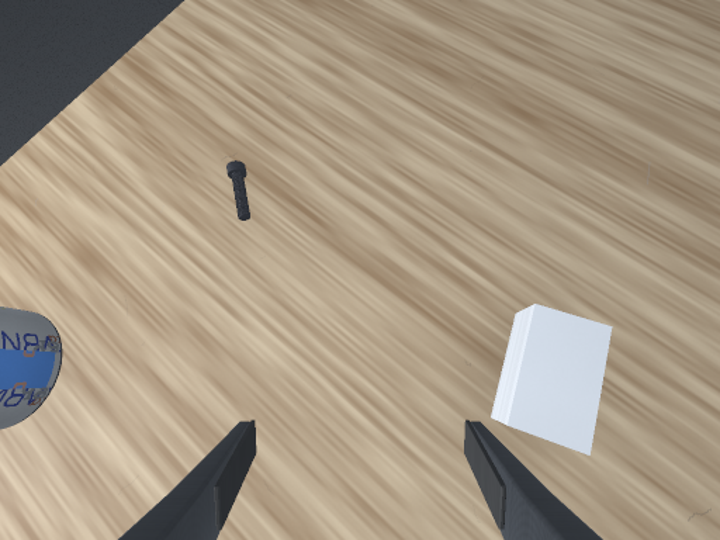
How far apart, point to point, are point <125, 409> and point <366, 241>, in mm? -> 131 millimetres
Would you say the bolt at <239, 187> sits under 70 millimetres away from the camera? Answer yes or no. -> No
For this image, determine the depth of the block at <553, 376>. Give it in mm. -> 122 millimetres
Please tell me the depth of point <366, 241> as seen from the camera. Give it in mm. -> 167 millimetres
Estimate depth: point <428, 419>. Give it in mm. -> 143 millimetres
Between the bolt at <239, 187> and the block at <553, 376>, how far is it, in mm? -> 157 millimetres
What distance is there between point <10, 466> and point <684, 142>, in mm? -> 337 millimetres
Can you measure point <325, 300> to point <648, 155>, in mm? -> 165 millimetres
